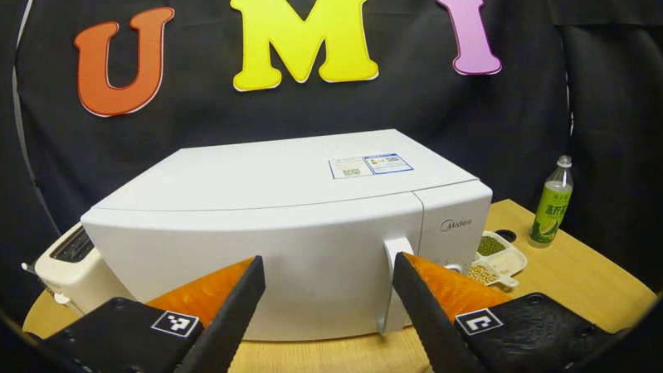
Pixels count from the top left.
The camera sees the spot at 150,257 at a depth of 193 mm.
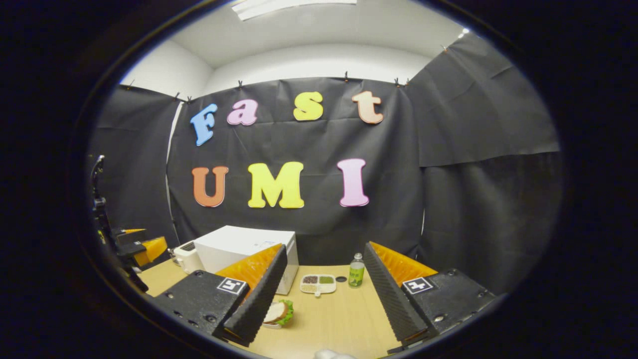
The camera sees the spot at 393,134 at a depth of 849 mm.
